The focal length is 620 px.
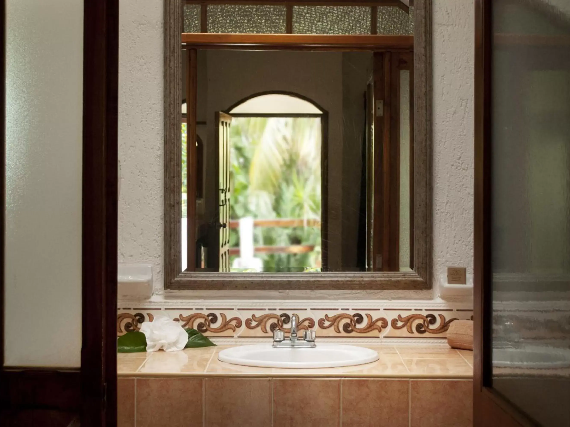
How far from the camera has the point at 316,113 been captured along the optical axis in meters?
2.02

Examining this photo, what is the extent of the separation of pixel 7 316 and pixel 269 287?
44.2 inches

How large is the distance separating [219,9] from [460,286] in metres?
1.22

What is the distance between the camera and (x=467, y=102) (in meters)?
2.06

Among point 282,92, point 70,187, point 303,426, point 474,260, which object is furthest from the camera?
point 282,92

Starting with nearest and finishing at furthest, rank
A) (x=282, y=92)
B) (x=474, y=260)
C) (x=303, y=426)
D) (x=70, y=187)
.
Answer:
(x=70, y=187)
(x=474, y=260)
(x=303, y=426)
(x=282, y=92)

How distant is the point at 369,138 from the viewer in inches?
80.5

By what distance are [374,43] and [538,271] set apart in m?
1.27

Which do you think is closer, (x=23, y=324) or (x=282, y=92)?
(x=23, y=324)

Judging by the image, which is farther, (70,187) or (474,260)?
(474,260)

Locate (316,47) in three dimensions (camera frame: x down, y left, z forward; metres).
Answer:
(-0.55, -0.10, 2.05)

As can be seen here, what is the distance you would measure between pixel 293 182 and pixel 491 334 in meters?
0.99

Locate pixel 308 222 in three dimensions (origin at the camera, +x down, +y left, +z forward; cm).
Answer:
(3, -8, 203)

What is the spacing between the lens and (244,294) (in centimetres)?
206

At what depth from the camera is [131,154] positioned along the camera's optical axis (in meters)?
2.07

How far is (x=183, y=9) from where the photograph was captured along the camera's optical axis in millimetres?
2071

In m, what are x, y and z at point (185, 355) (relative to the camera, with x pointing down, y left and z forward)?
(0.43, 0.30, 1.88)

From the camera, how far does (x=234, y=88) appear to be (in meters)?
2.04

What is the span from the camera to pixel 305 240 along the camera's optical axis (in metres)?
2.03

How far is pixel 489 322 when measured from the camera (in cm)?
118

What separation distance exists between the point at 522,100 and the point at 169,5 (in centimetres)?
138

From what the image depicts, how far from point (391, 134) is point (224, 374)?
0.95 meters

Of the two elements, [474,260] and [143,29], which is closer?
[474,260]
